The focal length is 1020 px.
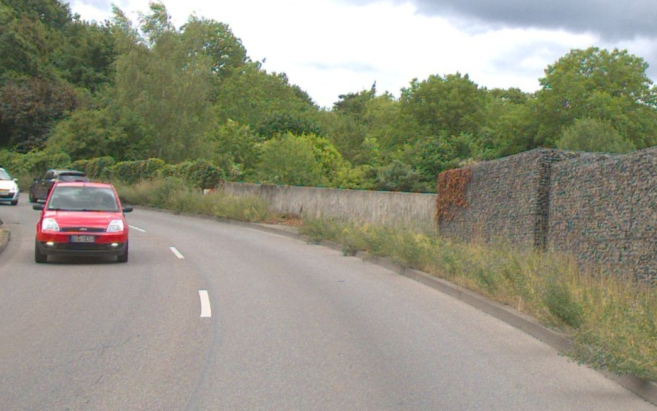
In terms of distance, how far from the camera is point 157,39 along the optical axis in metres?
62.8

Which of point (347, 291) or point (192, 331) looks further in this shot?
point (347, 291)

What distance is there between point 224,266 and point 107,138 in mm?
41679

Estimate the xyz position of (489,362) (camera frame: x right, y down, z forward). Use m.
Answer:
(1.43, 1.34, 8.97)

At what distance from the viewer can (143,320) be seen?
1230 cm

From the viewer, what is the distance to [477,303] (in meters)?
13.4

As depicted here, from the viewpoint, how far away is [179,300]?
46.7 feet

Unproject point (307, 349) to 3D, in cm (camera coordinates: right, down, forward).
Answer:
(-20, 132, 987)

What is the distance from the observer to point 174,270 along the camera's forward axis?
1878 centimetres

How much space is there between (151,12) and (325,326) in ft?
178

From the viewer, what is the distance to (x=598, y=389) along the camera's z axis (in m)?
7.79

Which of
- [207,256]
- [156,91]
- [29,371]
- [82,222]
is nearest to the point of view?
[29,371]

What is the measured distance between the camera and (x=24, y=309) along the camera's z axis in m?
13.2

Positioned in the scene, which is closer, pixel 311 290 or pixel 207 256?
pixel 311 290

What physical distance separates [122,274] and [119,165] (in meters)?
34.2

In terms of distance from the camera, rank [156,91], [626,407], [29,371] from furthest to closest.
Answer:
[156,91] → [29,371] → [626,407]

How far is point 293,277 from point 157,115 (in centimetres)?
4722

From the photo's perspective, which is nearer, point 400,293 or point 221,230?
point 400,293

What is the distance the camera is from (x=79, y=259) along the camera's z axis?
67.8 ft

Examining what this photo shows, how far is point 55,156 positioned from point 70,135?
248 cm

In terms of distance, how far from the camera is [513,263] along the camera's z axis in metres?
13.8

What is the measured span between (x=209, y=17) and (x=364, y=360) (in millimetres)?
54837

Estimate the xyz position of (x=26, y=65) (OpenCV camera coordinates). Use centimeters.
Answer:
(-2260, -1005, 7883)
